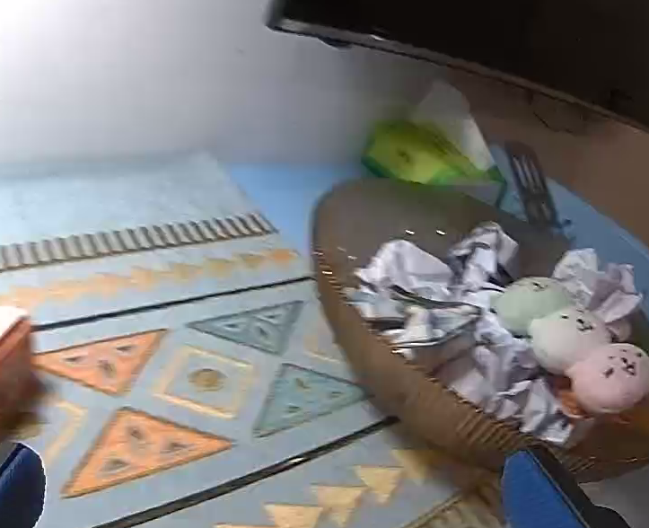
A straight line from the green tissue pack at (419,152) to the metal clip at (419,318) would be 31.0 centimetres long.
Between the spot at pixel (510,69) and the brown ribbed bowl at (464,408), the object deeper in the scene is the spot at pixel (510,69).
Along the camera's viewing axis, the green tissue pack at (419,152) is 56.6 centimetres out.
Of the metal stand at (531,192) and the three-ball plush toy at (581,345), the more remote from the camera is the metal stand.
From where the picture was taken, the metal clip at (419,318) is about 29.8 centimetres away.
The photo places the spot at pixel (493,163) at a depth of 55.5 centimetres.
